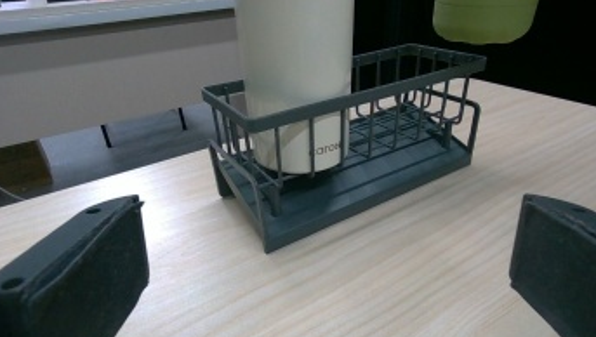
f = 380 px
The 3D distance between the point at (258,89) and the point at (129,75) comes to 134.4 cm.
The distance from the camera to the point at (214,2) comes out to 145.1 cm.
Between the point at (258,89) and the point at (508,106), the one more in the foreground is the point at (258,89).
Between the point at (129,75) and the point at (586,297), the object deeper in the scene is the point at (129,75).
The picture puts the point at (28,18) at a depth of 119.5 cm.
